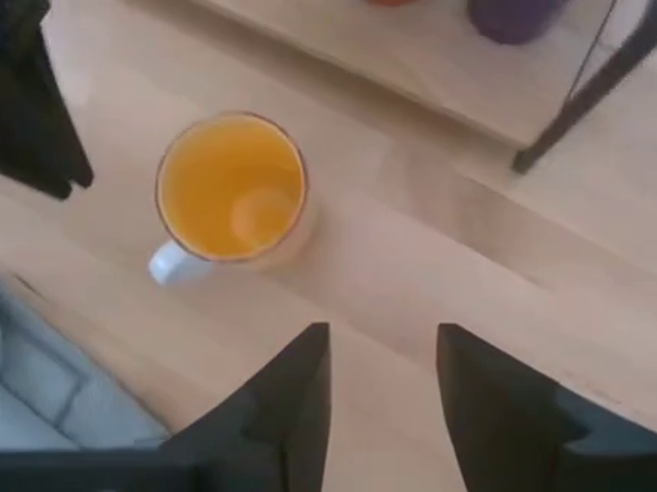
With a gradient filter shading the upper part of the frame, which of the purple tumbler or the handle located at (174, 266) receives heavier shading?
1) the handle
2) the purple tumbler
2)
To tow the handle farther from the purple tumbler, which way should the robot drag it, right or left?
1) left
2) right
1)
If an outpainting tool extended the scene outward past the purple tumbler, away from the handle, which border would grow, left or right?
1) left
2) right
2)
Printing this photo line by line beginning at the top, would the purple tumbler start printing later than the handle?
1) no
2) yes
1)
